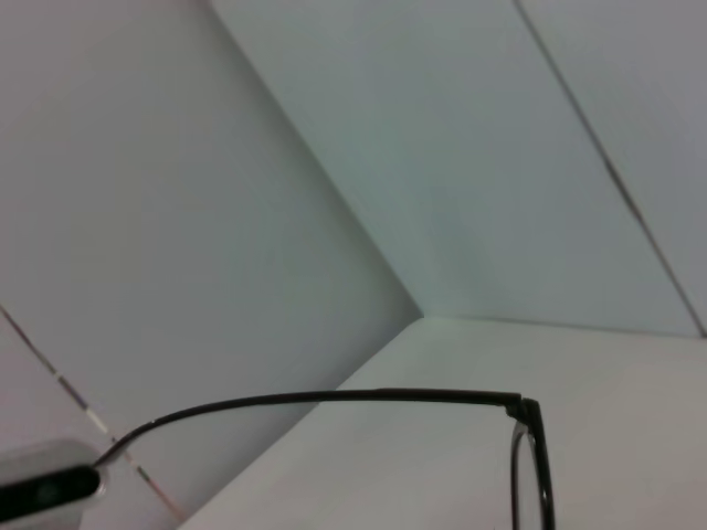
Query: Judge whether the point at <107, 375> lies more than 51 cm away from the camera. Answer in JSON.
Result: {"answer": true}
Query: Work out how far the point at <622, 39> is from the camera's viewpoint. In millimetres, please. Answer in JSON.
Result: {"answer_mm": 389}
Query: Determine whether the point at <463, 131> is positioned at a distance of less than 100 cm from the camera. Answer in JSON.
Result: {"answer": true}
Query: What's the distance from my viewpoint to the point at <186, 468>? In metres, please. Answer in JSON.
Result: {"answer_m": 0.723}
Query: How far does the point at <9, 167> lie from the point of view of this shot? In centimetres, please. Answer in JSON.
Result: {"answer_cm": 64.5}
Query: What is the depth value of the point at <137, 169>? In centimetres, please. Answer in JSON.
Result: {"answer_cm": 69.8}
